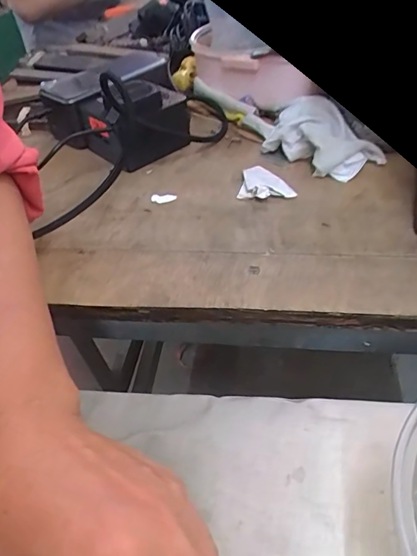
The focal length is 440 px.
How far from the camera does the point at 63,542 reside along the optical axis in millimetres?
146

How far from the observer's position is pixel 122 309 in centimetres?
28.4

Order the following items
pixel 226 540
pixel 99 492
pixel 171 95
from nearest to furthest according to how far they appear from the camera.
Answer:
pixel 99 492, pixel 226 540, pixel 171 95

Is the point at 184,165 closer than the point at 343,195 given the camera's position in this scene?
No

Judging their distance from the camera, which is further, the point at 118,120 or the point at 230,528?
the point at 118,120

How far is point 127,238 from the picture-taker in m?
0.329

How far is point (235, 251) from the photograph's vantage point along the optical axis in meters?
0.311

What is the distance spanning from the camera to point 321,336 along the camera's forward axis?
1.011 feet

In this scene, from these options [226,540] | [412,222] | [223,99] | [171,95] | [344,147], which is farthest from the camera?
[223,99]

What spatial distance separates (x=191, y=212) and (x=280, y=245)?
0.260 ft

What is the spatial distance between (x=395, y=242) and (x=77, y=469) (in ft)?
0.791

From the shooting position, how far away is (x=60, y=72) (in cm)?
50.7

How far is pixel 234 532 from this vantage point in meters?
0.206

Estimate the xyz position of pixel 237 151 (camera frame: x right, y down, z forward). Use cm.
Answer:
(2.7, -11.7, 41.2)

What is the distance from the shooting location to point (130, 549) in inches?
5.63

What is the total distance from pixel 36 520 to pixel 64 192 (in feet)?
0.959

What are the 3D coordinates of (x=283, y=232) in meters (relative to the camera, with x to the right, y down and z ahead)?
(0.054, -0.033, 0.317)

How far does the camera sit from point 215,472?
8.93 inches

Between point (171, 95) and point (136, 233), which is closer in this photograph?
point (136, 233)

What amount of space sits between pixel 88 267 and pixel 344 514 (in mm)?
213

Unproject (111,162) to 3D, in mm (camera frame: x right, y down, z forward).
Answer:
(-90, -107, 411)

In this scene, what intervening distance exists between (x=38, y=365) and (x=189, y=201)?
20.1 centimetres

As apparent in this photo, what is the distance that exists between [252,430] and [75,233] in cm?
19.5
